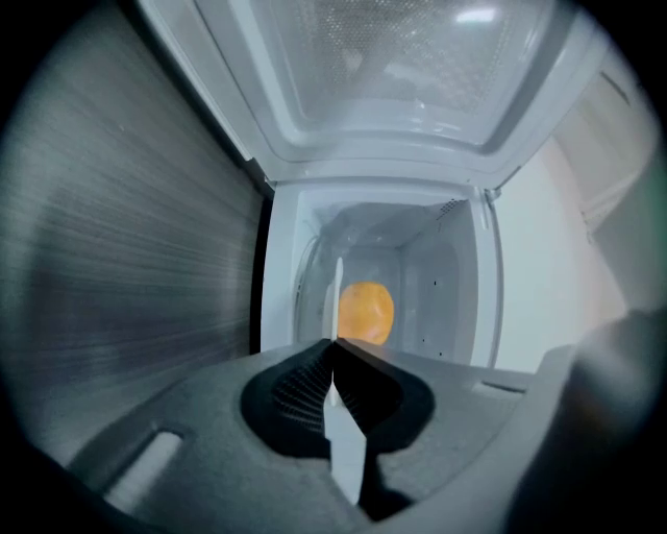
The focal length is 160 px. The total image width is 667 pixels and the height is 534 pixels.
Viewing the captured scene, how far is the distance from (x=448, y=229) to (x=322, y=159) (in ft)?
0.536

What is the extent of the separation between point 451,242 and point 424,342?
0.619 ft

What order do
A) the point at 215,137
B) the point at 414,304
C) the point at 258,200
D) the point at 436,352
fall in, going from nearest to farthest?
the point at 215,137 < the point at 258,200 < the point at 436,352 < the point at 414,304

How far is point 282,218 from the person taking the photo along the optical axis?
5.65 inches

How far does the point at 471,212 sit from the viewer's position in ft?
0.400

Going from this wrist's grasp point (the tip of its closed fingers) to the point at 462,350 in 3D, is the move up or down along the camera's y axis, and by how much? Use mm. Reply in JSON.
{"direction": "down", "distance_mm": 39}

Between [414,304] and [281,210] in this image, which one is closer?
[281,210]

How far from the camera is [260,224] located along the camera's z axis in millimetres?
157

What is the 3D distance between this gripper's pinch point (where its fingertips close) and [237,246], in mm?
117

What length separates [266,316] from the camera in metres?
0.134

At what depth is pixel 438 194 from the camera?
13.2 centimetres

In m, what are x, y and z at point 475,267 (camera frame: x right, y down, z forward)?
(0.134, 0.006, 0.117)

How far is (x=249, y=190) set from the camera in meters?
0.135

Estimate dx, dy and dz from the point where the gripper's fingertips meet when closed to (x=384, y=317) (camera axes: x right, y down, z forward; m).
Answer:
(0.043, 0.003, 0.037)

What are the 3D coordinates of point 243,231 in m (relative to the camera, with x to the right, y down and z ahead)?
(-0.084, -0.029, 0.135)

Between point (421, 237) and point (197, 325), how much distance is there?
314 mm

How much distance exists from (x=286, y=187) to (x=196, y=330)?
147 mm

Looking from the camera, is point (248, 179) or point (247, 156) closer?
point (247, 156)

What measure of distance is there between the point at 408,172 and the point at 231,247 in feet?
0.542

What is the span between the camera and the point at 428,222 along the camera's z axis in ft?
0.668

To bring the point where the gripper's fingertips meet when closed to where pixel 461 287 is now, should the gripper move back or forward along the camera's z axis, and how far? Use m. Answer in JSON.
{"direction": "forward", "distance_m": 0.031}

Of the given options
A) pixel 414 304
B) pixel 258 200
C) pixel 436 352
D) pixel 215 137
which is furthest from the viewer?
pixel 414 304

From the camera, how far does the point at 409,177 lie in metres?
0.121

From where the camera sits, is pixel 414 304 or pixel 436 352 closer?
pixel 436 352

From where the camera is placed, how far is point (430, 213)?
17.1cm

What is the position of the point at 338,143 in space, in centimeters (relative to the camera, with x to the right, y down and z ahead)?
(0.4, -8.8, 10.1)

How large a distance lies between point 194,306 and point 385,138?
0.180 meters
